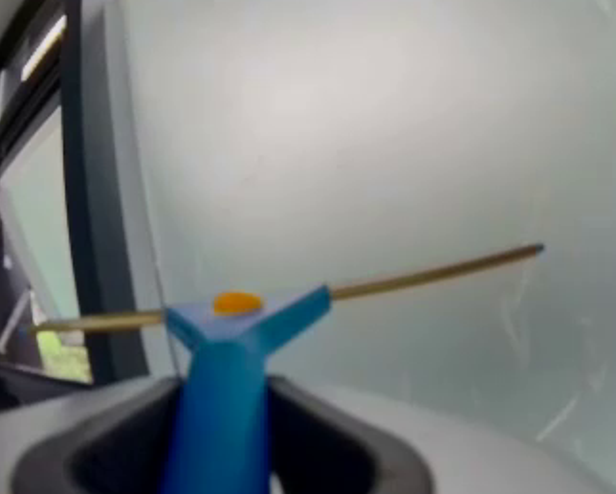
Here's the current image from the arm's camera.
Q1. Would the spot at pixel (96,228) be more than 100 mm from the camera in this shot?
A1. yes

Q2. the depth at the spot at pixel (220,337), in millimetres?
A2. Its depth is about 107 mm.

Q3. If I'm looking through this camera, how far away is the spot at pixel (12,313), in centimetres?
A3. That's 71.6 cm.

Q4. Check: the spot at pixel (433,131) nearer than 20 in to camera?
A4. yes

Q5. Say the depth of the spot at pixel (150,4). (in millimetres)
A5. I'd say 451 mm.

